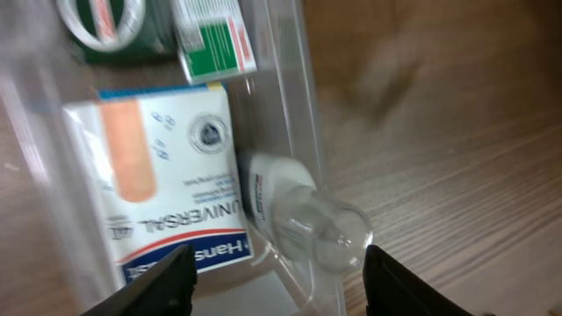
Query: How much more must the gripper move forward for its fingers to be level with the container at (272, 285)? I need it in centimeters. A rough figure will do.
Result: 12
